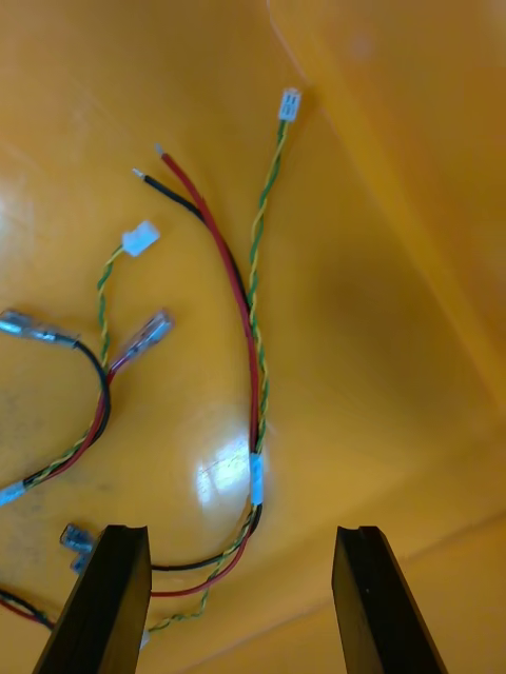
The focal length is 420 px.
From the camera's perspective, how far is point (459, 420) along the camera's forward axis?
0.480 ft

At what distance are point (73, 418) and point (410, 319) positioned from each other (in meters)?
0.111

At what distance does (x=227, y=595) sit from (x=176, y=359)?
121 mm

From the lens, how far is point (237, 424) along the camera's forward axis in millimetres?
139

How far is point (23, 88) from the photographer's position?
0.306 ft

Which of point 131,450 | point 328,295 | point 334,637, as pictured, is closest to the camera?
point 328,295

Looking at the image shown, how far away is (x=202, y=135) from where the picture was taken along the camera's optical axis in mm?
100

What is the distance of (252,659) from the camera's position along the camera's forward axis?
192 mm

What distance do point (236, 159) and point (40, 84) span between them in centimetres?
4.7

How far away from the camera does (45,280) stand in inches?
4.45

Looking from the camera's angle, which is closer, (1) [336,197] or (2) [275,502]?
(1) [336,197]

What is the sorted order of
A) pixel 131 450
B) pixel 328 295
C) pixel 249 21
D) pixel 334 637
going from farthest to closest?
pixel 334 637
pixel 131 450
pixel 328 295
pixel 249 21

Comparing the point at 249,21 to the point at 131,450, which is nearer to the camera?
the point at 249,21

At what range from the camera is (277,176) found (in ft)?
0.347

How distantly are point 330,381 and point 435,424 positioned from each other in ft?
0.147

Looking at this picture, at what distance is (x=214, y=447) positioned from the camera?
0.143 meters

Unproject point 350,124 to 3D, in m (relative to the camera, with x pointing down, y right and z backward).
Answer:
(-0.052, 0.026, -0.101)

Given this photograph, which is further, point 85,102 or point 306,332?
point 306,332

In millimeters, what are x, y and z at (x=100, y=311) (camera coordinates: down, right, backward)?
(-7, -41, -118)

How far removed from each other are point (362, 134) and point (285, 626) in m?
0.205

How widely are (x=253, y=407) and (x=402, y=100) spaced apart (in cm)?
9.5

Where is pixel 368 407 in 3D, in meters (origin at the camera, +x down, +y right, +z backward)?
(0.024, 0.042, -0.140)

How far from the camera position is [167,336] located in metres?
0.123
